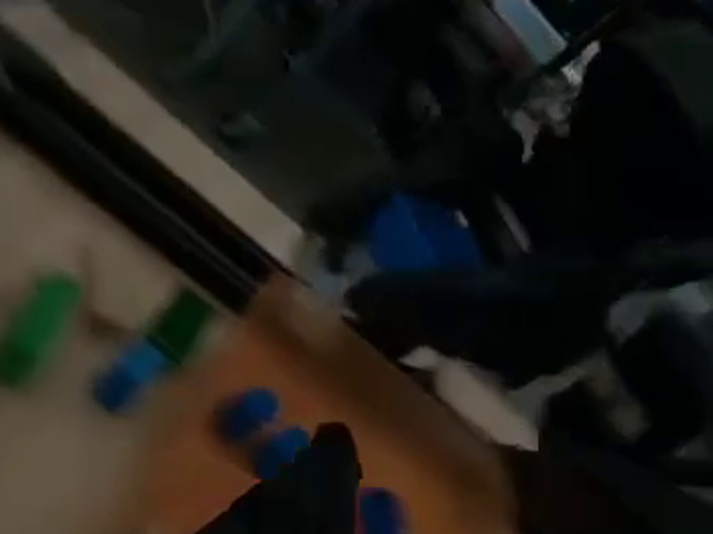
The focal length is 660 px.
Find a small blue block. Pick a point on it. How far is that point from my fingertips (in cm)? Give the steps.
Where the fingertips would meet: pixel (457, 461), depth ≈ 11.0 cm
Small blue block: pixel (250, 411), depth ≈ 42.4 cm
Forward = object depth − fingertip depth = 42.4 − 11.0 = 31.4 cm
Right of the fingertips ≈ -10.4 cm
Down from the fingertips ≈ 2.2 cm
Straight-line distance = √(forward² + right² + down²) = √(31.4² + (-10.4)² + 2.2²) = 33.2 cm
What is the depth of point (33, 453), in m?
0.337
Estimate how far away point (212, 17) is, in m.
2.934
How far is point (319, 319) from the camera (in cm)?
52.0
